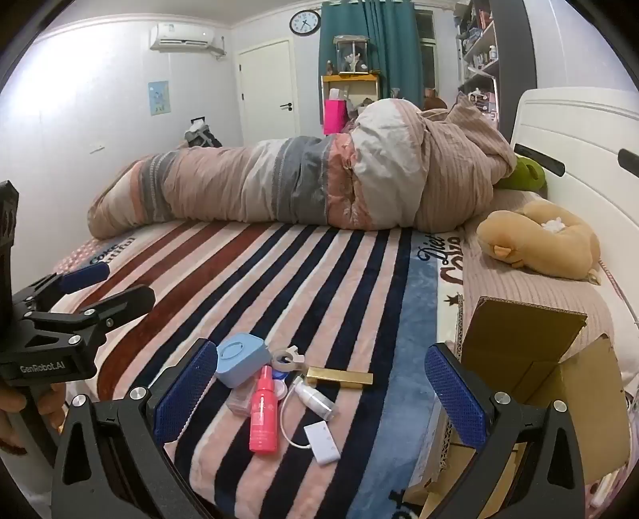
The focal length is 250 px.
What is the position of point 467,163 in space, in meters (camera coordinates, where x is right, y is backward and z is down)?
(0.344, -0.458, -0.253)

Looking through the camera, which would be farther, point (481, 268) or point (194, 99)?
point (194, 99)

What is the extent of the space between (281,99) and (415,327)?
3.35 meters

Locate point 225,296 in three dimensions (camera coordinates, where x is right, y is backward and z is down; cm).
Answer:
(-18.9, -46.8, 5.0)

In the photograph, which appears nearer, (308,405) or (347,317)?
(308,405)

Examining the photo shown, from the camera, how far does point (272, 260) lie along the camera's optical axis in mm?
573

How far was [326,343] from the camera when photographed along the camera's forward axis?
37.1 cm

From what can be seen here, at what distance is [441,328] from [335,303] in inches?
7.68

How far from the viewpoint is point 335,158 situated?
578 mm

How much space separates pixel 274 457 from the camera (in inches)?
8.84

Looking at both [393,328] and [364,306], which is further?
[364,306]

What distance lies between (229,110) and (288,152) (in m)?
3.04

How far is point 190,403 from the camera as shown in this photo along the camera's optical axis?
0.08m

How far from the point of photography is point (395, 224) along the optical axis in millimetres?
633

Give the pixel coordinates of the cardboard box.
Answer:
(532, 359)

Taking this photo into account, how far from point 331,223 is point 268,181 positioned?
0.21 metres

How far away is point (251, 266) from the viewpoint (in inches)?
21.86

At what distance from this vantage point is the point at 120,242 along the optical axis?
709mm
